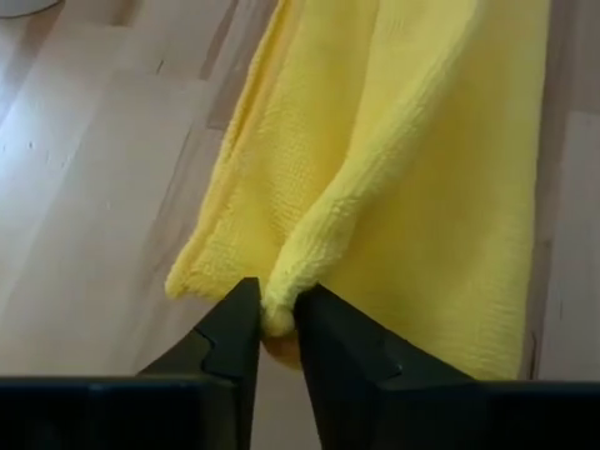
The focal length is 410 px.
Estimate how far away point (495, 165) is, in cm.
12.5
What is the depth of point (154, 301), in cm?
14.5
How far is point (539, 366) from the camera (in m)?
0.12
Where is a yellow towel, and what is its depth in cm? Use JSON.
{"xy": [368, 200], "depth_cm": 10.5}
